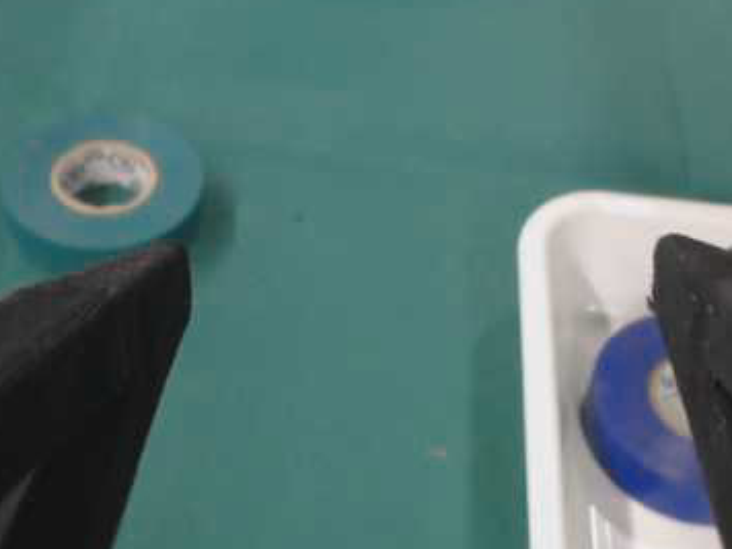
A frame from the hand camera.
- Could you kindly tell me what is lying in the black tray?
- The tray is actually white, and it has a blue roll of tape in it.
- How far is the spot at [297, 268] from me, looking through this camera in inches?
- about 18.9 inches
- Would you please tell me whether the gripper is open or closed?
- The gripper is open, with its two jaws well apart.
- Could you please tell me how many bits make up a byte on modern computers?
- Eight bits.
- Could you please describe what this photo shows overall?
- Two dark gripper jaws reach over a green surface, one on each side of the view. A teal roll of tape sits on the surface at the left, and a white tray at the right holds a deep blue roll of tape.
